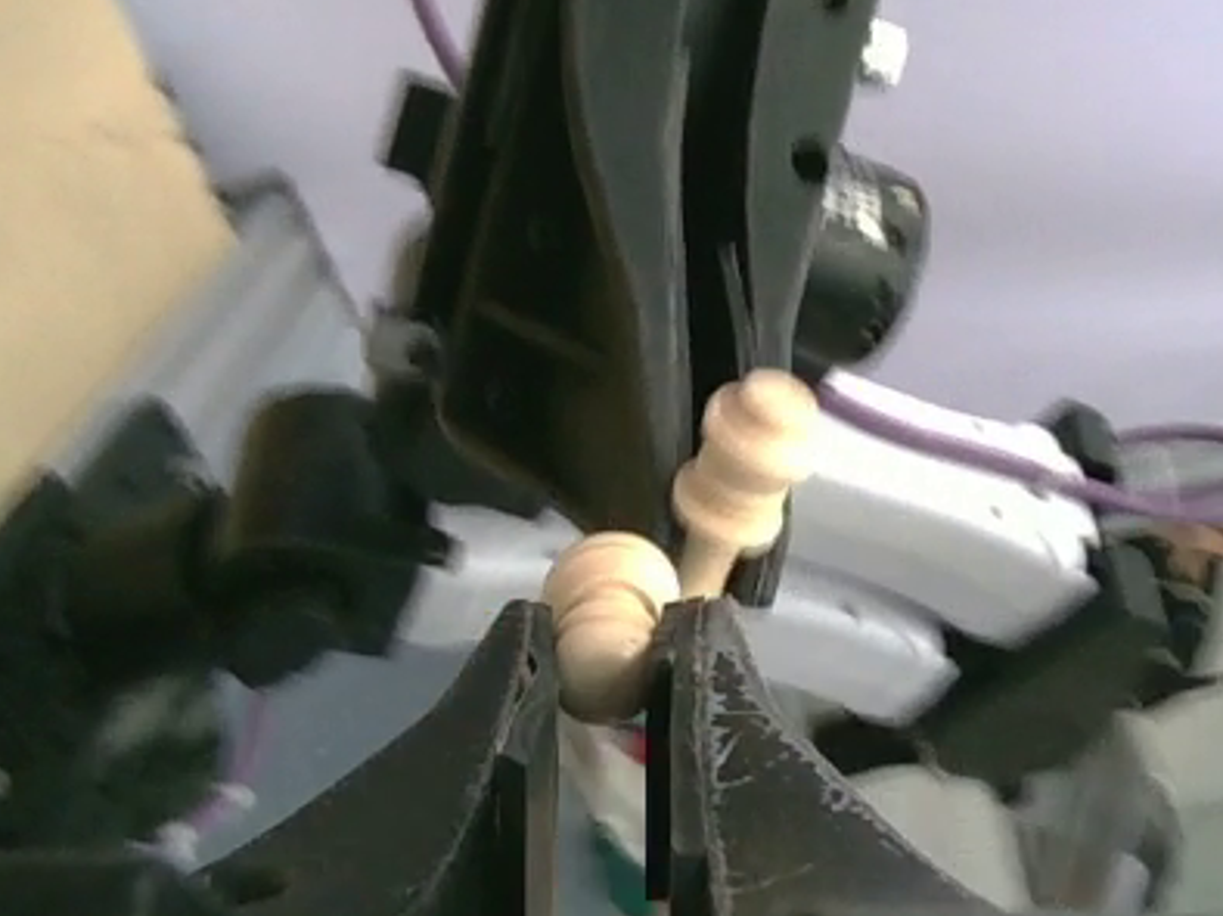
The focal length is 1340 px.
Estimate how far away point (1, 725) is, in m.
0.43
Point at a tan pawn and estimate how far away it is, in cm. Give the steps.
Position in the image: (762, 423)
Edge pixels: (693, 463), (782, 507)
Size in the image = √((782 − 693)² + (507 − 463)²) = 99 px
Actual size ≈ 1.3 cm
Depth = focal length × actual size ÷ size in the image = 1340 × 1.3 ÷ 99 = 17.6 cm
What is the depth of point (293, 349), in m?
0.68
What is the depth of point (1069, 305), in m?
0.72
